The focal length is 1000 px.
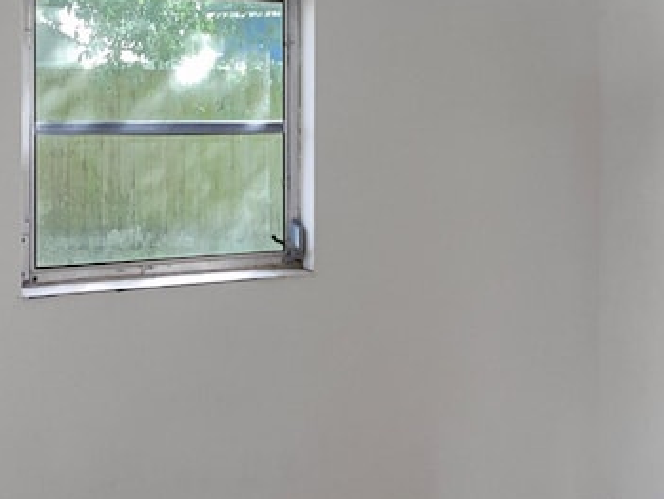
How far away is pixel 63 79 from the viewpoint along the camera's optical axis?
2994 millimetres

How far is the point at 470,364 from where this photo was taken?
11.8 ft

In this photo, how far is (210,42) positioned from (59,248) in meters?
0.80

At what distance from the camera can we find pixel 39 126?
297 cm

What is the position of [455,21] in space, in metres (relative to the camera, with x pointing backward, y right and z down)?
(-3.46, 0.43, -0.80)

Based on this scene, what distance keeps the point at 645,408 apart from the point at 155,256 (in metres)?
1.90

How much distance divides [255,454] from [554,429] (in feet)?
4.04

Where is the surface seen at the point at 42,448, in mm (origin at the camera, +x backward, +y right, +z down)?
(-2938, -832, 572)

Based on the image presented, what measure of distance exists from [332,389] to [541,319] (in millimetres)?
905

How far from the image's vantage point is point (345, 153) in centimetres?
331

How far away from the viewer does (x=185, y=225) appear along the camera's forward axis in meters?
3.24

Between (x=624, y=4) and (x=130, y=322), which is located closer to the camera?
(x=130, y=322)

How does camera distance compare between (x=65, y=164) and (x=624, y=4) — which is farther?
(x=624, y=4)

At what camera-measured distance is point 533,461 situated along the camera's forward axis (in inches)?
148

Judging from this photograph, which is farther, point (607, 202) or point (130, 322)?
point (607, 202)

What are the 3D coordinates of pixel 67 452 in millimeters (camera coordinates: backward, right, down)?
(-2970, -770, 590)

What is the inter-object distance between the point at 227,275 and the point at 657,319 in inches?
62.9

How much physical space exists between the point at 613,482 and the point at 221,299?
178cm

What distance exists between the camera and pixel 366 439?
3.43m

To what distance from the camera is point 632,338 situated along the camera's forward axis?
3749 mm

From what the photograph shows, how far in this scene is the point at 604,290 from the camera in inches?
152
